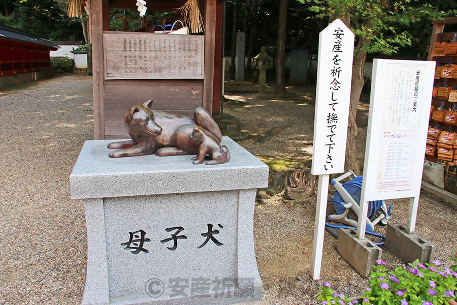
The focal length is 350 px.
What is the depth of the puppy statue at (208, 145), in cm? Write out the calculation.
Edges: (192, 158), (230, 158)
Physical span ≈ 27.6 cm
Span in pixels = 230 − 192 = 38 px
Depth = focal length × physical span / span in pixels = 350 × 27.6 / 38 = 254.2 cm
